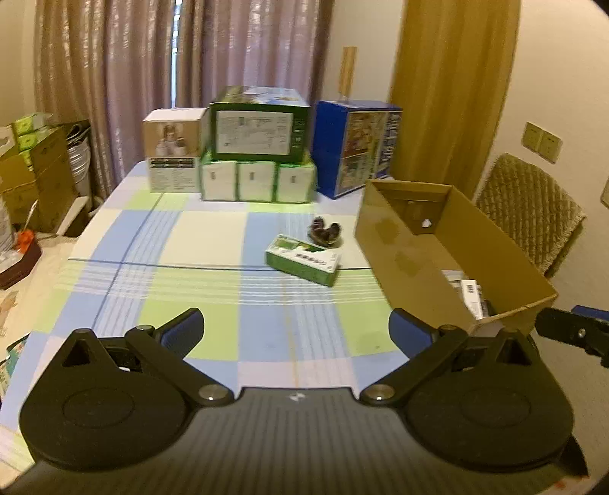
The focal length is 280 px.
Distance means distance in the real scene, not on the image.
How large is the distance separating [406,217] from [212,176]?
422mm

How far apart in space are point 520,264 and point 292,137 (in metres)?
0.502

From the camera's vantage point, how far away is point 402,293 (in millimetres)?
396

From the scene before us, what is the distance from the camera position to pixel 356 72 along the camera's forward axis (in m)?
0.958

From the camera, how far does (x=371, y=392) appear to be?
0.198 ft

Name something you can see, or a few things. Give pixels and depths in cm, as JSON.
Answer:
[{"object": "checked tablecloth", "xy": [205, 232], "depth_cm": 53.5}, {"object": "small green box", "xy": [303, 259], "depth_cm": 45.9}, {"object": "cardboard box", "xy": [411, 244], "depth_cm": 36.9}]

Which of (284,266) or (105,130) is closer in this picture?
(284,266)

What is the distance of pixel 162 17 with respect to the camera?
3.310 ft

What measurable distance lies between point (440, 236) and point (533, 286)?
0.893 ft

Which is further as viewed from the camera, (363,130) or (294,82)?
(294,82)

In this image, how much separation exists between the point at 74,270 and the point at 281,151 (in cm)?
47.9

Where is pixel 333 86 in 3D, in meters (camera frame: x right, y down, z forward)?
(0.169, -0.737, 1.200)

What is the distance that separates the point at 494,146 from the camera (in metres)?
0.880

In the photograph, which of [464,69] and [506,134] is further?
[506,134]

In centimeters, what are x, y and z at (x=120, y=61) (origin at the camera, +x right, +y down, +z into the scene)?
(-96.3, -98.4, 109.3)

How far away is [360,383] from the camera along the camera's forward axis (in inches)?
12.70

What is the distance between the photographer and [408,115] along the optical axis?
31.02 inches

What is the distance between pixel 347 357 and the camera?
35.5cm
